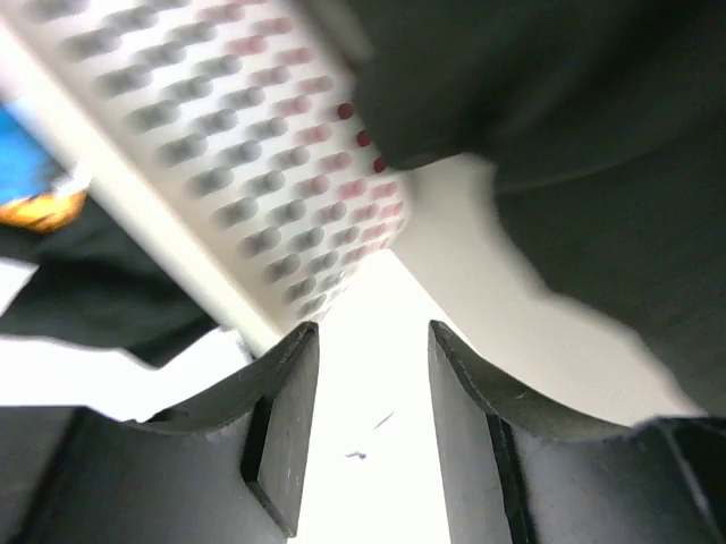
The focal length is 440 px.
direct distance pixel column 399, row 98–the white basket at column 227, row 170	59 millimeters.
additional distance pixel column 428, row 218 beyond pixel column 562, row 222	94 millimeters.
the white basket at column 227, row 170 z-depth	132 millimeters.
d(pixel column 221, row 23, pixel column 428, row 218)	113 millimeters.
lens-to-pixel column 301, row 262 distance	148 millimeters.
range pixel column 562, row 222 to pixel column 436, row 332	46 millimeters.
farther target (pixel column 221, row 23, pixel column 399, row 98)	Pixel column 221, row 23.
